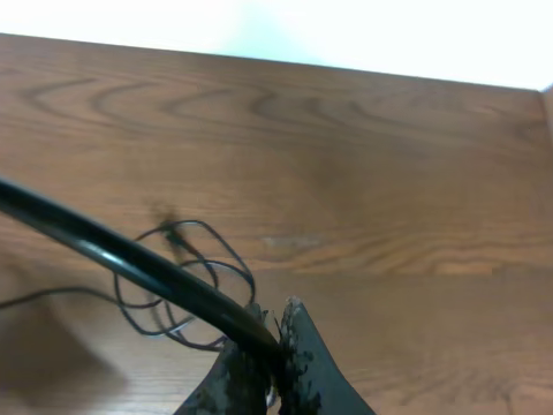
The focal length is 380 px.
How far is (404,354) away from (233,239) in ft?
0.96

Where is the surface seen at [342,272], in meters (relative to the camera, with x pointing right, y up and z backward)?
(0.097, -0.096, -0.552)

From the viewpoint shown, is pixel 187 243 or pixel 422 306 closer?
pixel 187 243

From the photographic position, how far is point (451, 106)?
68.0 centimetres

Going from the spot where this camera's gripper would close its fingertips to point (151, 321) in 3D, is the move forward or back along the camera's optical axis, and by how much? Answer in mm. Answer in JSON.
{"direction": "forward", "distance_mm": 388}

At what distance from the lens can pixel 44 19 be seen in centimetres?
51.8

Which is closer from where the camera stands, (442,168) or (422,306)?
(422,306)

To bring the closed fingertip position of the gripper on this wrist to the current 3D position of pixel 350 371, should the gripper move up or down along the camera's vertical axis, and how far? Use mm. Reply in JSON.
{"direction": "down", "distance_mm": 190}

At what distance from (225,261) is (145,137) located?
0.719 ft

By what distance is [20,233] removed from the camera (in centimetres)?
48.2

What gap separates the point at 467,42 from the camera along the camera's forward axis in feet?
1.97

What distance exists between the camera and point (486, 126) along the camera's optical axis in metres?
0.68

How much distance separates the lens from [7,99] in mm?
527

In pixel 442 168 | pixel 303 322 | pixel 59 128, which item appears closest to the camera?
pixel 303 322

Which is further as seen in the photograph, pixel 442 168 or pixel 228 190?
pixel 442 168

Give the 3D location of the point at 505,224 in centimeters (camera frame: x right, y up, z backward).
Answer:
(38.2, -2.8, -63.0)

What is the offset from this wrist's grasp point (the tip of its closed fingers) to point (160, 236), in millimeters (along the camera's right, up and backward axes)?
(-158, -6, -420)

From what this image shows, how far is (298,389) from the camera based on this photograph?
5.8 centimetres

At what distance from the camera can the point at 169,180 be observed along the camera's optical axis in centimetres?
54.1

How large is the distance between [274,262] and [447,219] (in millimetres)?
296

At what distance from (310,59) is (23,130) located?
453 millimetres

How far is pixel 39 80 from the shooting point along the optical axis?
1.787 feet

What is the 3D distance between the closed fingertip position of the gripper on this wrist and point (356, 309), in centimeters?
47.3

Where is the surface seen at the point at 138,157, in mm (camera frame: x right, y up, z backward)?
(-202, 73, -542)

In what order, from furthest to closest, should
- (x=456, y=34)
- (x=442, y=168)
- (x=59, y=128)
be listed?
(x=442, y=168), (x=456, y=34), (x=59, y=128)

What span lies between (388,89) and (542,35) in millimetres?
239

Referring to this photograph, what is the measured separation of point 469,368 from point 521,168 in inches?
14.22
